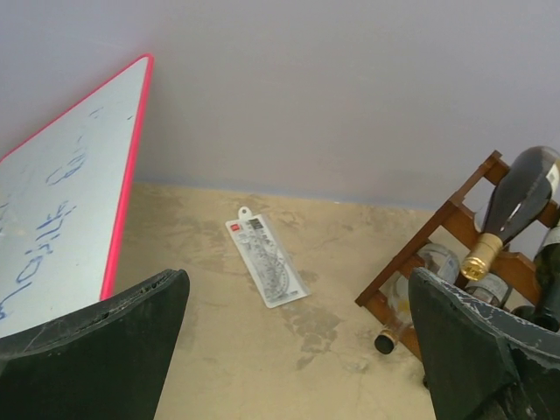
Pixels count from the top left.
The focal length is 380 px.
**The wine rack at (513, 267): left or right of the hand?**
Right, judging by the image.

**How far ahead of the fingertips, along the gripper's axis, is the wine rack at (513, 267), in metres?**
0.180m.

